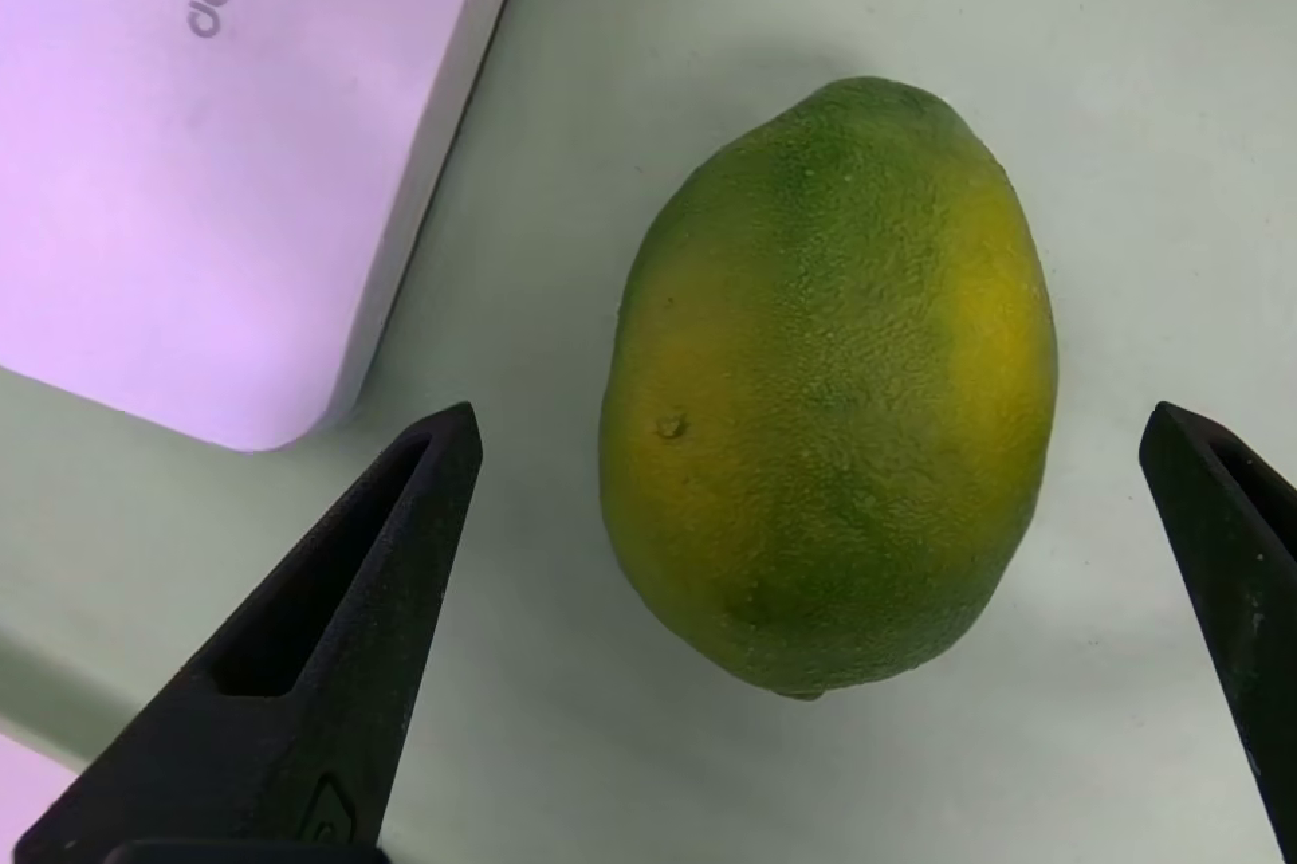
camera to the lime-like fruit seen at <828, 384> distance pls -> 3.8in
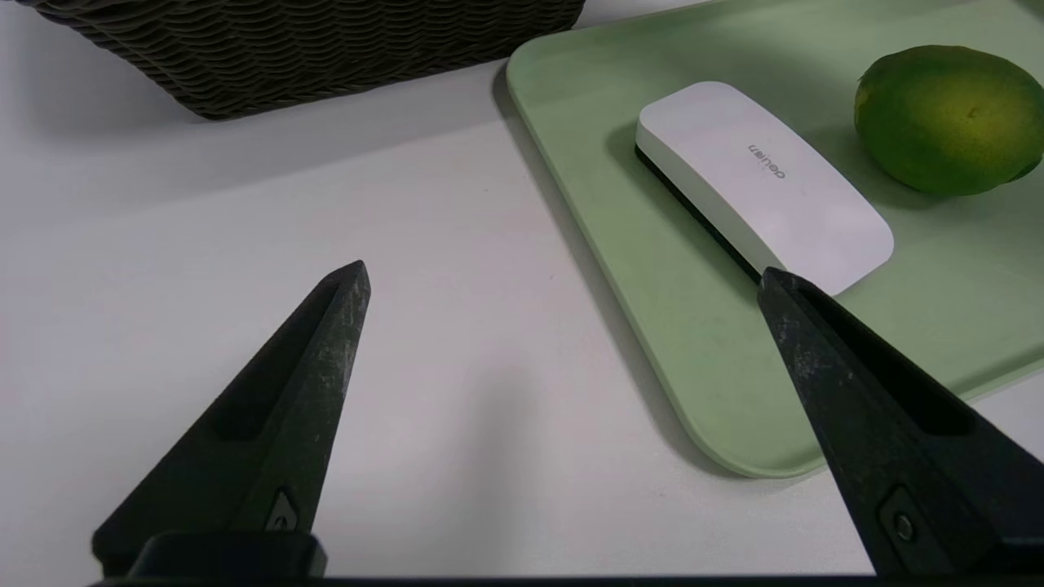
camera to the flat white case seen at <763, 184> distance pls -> 9.3in
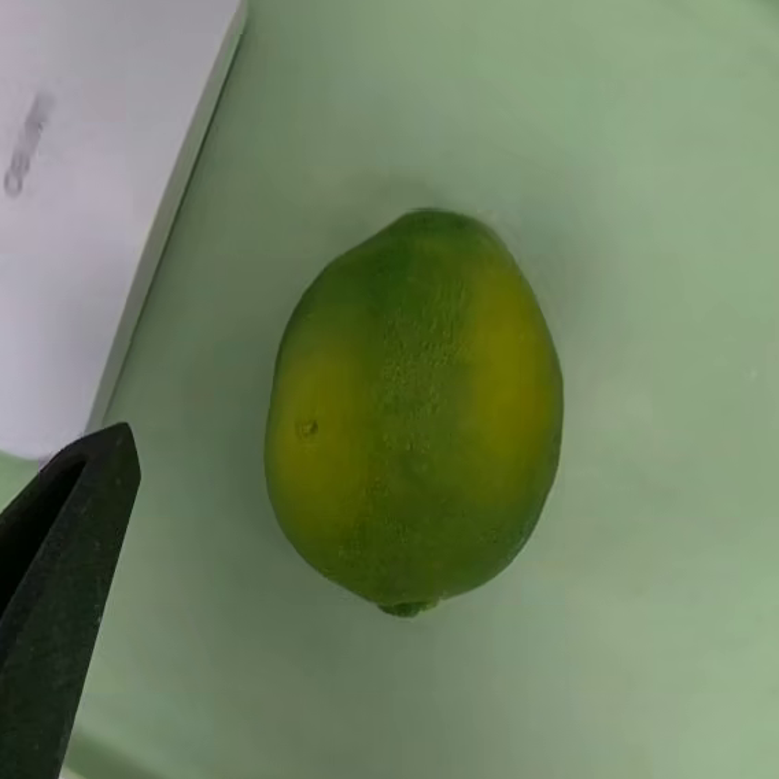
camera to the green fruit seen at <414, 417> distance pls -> 6.5in
